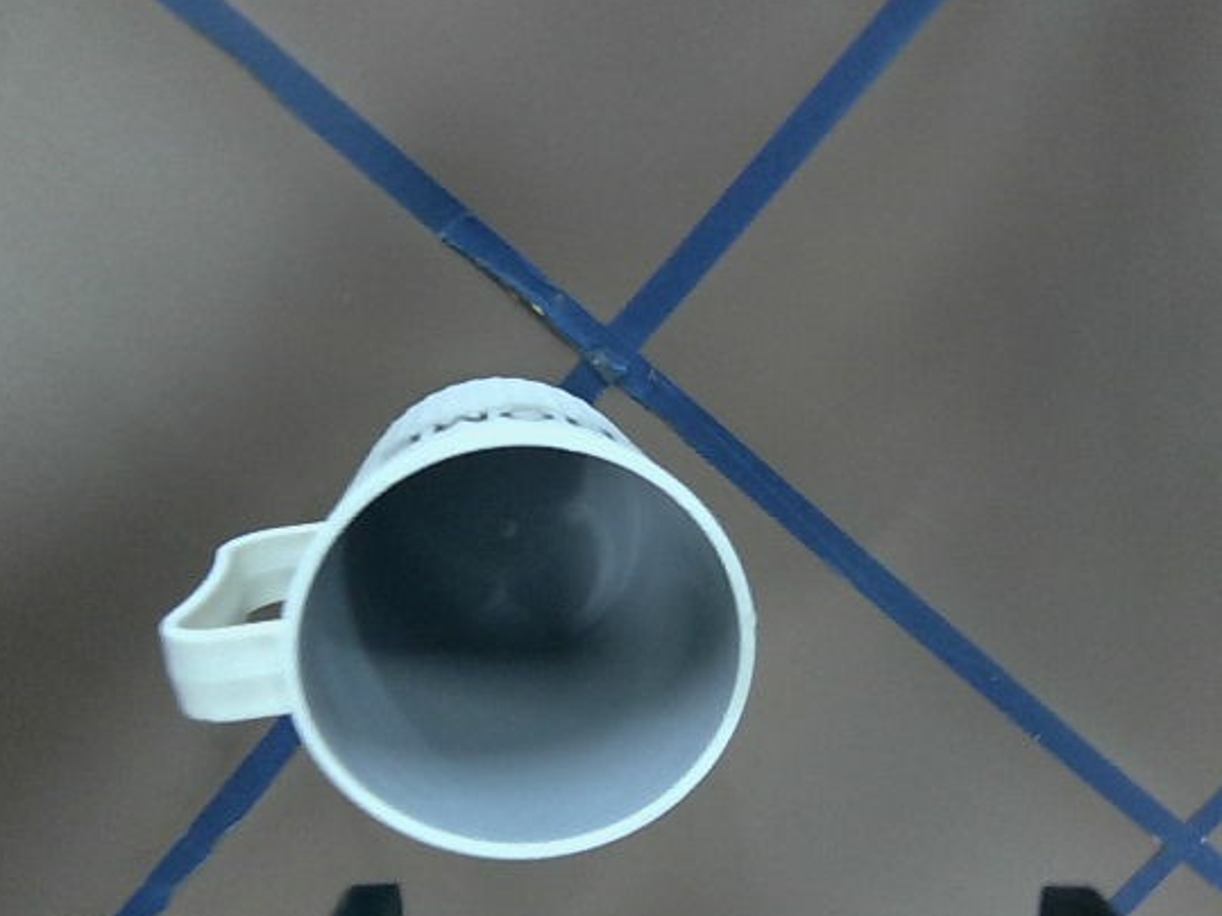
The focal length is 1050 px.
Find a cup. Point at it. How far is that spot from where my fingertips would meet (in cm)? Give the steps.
Where the fingertips would meet: at (711, 914), depth ~ 16.0 cm
Cup: at (504, 651), depth ~ 28.2 cm
Forward = object depth - fingertip depth = 28.2 - 16.0 = 12.2 cm
Right of the fingertips ~ -4.6 cm
Down from the fingertips ~ -2.7 cm
Total distance = sqrt(forward**2 + right**2 + down**2) = sqrt(12.2**2 + (-4.6)**2 + (-2.7)**2) = 13.3 cm
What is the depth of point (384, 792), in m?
0.19
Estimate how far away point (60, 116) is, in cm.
24.0
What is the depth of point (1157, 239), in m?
0.28
